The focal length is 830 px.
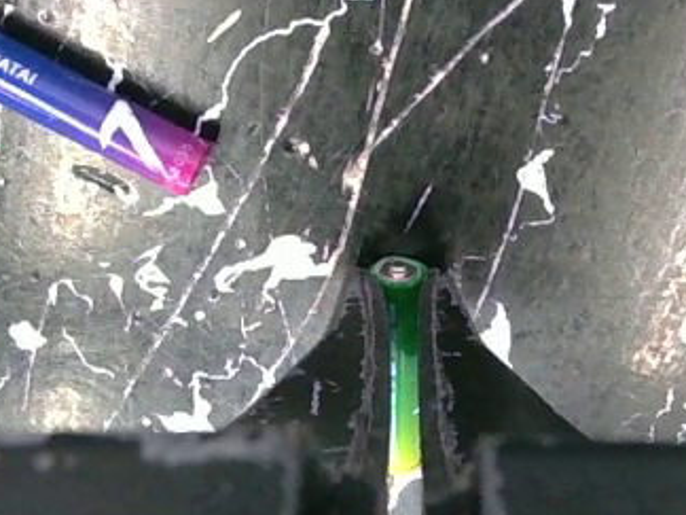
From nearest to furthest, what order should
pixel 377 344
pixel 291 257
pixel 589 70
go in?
1. pixel 377 344
2. pixel 589 70
3. pixel 291 257

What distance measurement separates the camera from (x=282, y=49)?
0.134 meters

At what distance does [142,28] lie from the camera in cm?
13.5

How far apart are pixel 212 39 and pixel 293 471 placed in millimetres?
105

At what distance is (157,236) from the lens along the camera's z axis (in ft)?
0.505

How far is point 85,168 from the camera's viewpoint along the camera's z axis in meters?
0.149

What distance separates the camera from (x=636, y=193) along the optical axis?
0.138m

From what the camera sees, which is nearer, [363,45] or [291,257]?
[363,45]

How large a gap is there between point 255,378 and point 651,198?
83 mm

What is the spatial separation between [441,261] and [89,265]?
6.5 centimetres

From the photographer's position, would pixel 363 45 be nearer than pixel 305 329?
Yes

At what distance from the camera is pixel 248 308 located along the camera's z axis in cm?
15.9

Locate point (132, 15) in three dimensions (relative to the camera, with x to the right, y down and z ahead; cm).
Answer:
(-3.4, -3.9, 13.4)

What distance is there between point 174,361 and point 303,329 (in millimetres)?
27

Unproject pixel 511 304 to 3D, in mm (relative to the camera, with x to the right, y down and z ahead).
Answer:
(31, 9, 152)

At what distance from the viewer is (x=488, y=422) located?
82 millimetres

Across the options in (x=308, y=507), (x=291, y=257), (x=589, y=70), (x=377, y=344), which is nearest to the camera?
(x=308, y=507)

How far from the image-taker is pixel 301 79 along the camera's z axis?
136 millimetres

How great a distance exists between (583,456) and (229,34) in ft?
0.370

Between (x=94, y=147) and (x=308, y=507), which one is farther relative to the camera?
(x=94, y=147)

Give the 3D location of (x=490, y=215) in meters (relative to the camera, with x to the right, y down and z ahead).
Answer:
(0.026, -0.007, 0.144)

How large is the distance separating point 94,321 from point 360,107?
0.225ft

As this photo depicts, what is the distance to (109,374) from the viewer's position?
0.171 meters
